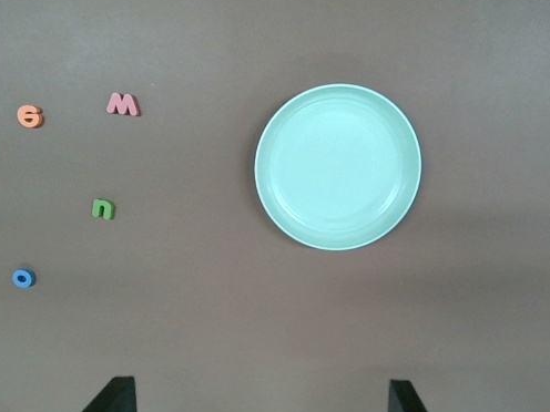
Q1. What's the z-distance of the blue plate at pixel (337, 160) from the camera (m)? A rough figure will do. Digits only.
A1. 0.53

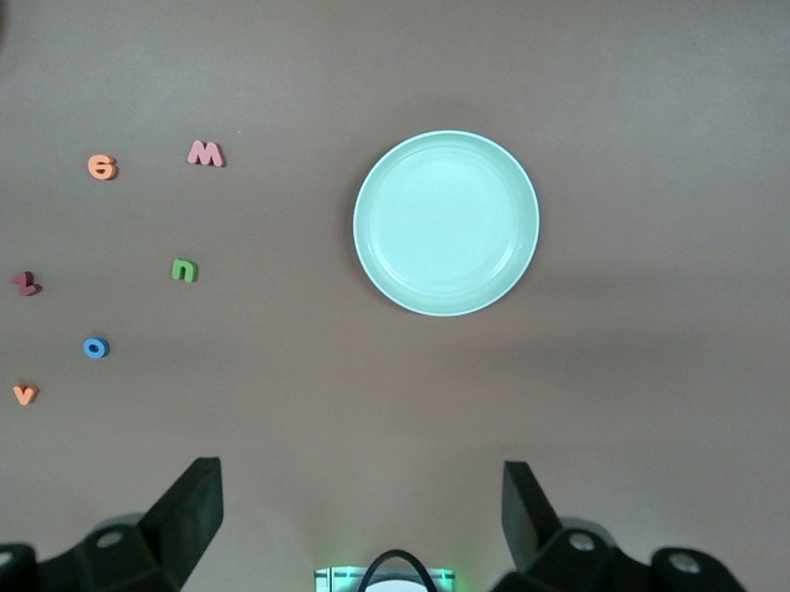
Q2. What's the z-distance of the blue plate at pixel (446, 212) from the camera (m)? A rough figure will do. Digits only.
A2. 0.53

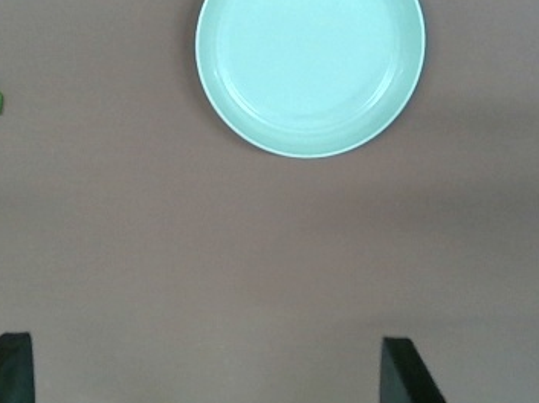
Q3. What's the z-distance of the pale mint-green round plate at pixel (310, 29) from the camera (m)? A rough figure will do. Digits only.
A3. 0.53

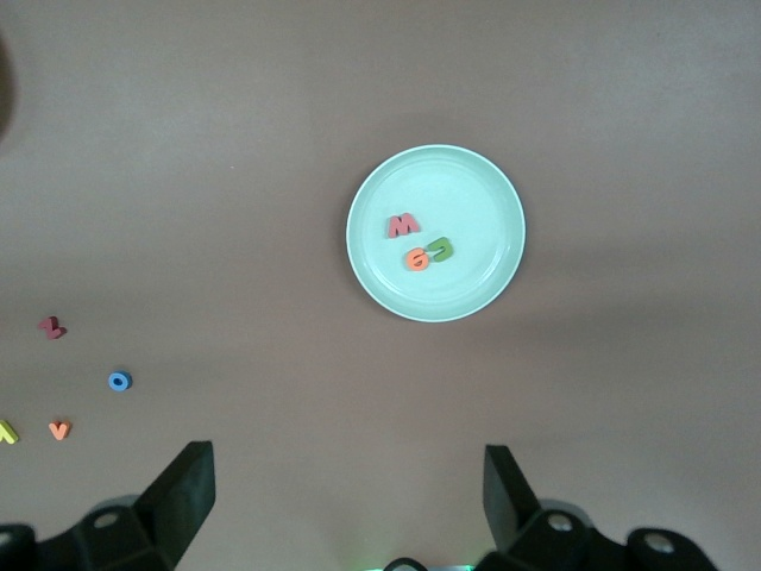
Q4. What's the z-distance of the pale mint-green round plate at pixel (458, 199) from the camera (m)? A rough figure will do. Digits only.
A4. 0.52

